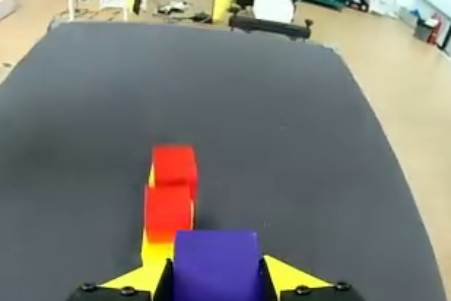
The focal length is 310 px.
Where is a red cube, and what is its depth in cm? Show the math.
Pixel: (170, 209)
Edges: (145, 214), (193, 214)
Size in the image = 193 - 145 = 48 px
Actual size ~ 3.0 cm
Distance = focal length * actual size / size in the image = 310 * 3.0 / 48 = 19.4 cm
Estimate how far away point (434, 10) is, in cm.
374.4
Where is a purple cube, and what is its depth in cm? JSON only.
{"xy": [215, 265], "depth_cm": 11.0}
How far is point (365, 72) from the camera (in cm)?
239.7
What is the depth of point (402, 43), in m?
3.253
